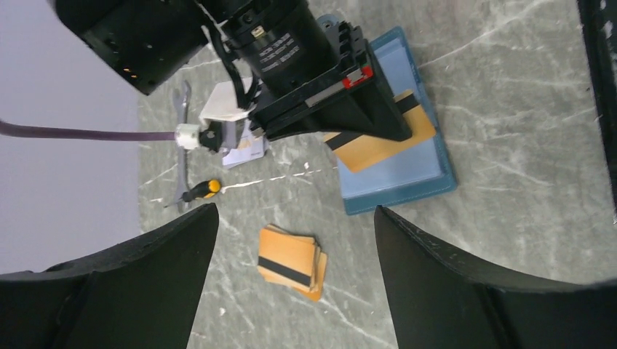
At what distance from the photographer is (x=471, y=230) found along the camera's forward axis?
257 mm

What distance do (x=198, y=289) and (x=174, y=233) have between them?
3.6 centimetres

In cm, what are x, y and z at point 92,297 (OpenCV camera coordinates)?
(-4.5, 2.5, 6.4)

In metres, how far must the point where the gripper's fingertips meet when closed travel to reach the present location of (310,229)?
0.22

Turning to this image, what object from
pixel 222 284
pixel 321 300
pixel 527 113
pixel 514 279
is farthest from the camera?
pixel 222 284

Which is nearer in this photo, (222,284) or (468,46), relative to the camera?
(468,46)

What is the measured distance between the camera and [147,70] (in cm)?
17.5

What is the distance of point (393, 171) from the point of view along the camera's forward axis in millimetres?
287

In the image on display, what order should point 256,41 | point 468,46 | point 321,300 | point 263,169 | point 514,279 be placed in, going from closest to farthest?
point 514,279 → point 256,41 → point 468,46 → point 321,300 → point 263,169

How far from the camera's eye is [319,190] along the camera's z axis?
356 mm

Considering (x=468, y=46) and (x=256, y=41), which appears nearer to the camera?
(x=256, y=41)

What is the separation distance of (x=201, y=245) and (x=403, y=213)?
21.2 centimetres

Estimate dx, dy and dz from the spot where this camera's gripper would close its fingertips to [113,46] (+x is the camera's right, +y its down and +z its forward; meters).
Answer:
(-0.095, -0.085, 0.012)

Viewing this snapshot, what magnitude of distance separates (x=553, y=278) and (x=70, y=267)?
281mm

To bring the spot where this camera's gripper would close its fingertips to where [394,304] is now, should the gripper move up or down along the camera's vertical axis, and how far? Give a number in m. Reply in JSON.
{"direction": "down", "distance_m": 0.030}

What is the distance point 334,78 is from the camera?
20.3 centimetres

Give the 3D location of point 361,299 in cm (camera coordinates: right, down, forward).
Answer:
(5.5, 12.5, 31.7)

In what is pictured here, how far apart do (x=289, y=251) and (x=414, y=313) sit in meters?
0.28

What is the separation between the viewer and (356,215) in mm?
324

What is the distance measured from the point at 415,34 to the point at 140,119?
0.58 meters

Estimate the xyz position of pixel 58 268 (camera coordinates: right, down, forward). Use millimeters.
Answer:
(-61, 23, 76)

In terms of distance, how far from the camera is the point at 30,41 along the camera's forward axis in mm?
534

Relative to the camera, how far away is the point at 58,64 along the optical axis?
564mm

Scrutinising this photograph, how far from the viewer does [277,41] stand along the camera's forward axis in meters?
0.20

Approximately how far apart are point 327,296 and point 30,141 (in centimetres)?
55.0

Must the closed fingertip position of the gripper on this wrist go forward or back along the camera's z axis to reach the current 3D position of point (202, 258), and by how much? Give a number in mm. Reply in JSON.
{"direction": "back", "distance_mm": 18}

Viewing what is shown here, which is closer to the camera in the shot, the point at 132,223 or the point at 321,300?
the point at 321,300
